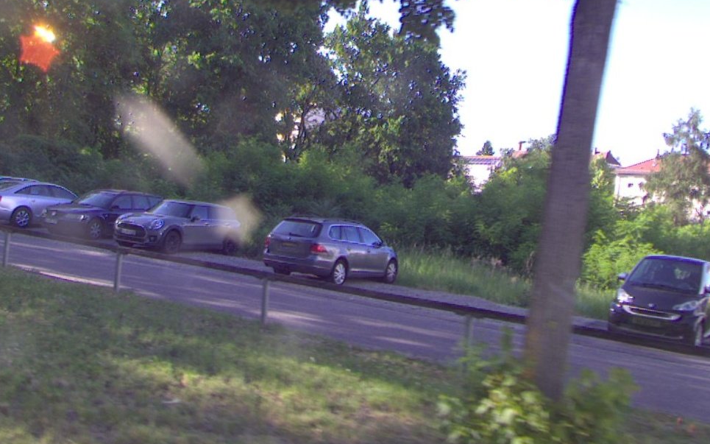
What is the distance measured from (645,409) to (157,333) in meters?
4.79

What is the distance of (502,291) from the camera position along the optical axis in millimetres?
18067

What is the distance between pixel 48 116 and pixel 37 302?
46.0m

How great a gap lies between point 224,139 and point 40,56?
13.2m

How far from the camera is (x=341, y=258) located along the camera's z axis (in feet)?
55.3

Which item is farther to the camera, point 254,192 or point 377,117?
point 377,117

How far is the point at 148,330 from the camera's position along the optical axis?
7.34m

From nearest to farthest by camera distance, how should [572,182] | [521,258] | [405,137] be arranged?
1. [572,182]
2. [521,258]
3. [405,137]

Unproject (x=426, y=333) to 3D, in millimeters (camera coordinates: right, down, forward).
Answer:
(1085, 1633, 11114)

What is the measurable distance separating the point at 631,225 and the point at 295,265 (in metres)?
13.9

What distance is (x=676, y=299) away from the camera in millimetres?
12486

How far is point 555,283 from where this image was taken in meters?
4.40

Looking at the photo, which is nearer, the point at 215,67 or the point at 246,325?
the point at 246,325

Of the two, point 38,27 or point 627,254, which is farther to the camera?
point 38,27

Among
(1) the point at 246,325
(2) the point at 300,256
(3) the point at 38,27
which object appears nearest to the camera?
(1) the point at 246,325

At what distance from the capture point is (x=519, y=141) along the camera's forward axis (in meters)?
4.57

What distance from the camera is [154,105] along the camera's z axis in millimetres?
64636

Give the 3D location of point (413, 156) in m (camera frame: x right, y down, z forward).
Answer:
(5.94, -6.50, 75.68)

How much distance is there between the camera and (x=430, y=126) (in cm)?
7767

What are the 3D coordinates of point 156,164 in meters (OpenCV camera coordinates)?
(-8.57, -2.37, 30.88)

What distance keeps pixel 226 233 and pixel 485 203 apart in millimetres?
11577

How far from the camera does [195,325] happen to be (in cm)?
799

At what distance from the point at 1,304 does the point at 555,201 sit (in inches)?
246
